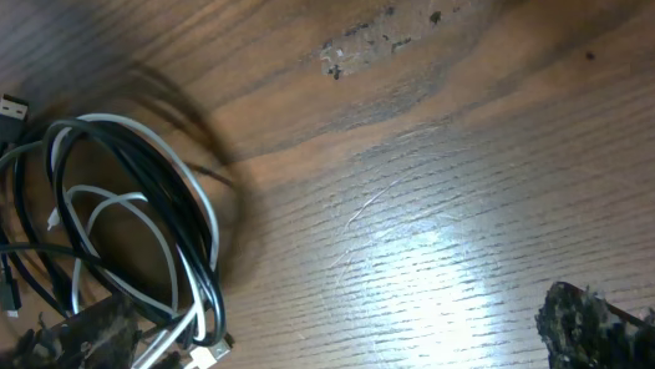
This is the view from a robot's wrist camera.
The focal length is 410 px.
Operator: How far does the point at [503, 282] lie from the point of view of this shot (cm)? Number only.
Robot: 17.6
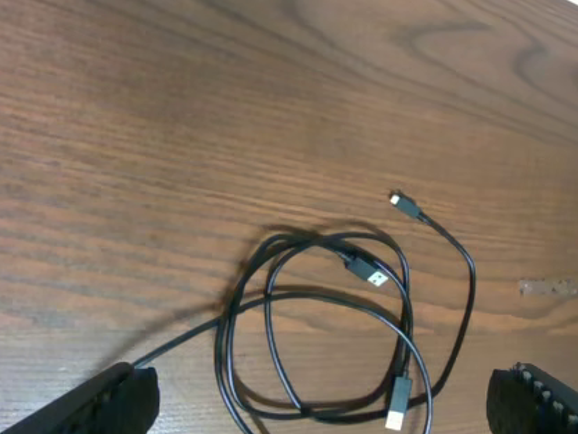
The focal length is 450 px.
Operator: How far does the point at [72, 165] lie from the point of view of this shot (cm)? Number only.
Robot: 28.3
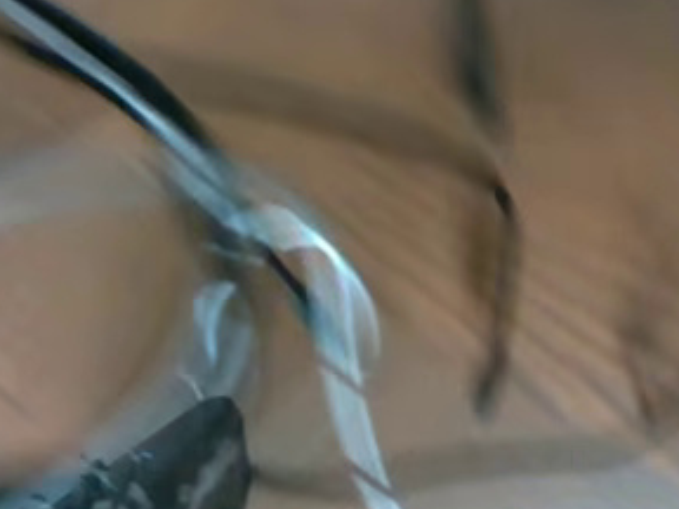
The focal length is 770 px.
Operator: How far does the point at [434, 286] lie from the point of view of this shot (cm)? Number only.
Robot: 38.7
